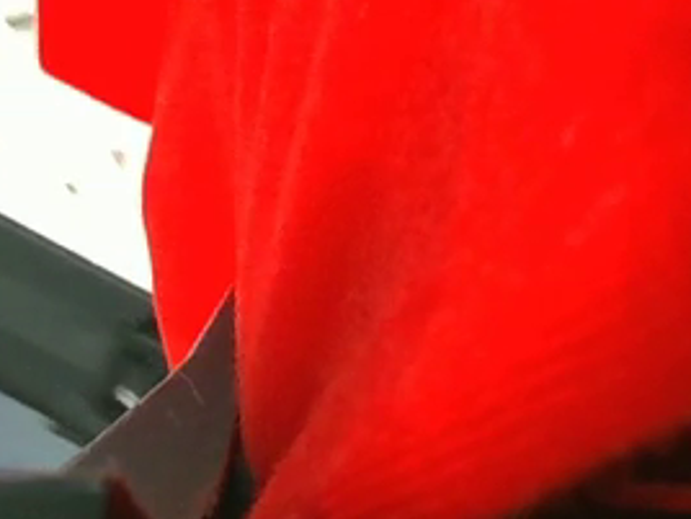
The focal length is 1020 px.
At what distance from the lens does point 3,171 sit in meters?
0.352

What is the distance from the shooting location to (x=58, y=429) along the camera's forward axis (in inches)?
18.18

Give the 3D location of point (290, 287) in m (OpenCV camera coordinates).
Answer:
(-0.004, 0.002, 0.078)

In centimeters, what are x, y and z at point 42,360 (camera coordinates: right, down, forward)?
(-12.6, 4.2, 42.4)

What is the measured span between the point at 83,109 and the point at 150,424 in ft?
0.801

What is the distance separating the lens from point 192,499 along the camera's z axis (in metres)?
0.074

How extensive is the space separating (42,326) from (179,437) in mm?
336

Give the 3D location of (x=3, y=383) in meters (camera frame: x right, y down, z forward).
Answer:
(-0.151, 0.054, 0.449)

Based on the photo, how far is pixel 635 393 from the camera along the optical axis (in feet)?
0.189

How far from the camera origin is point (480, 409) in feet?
0.194

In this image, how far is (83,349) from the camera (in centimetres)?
40.8

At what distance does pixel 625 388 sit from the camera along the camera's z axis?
0.058m

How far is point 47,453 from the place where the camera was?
483 millimetres

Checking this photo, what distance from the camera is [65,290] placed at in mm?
386
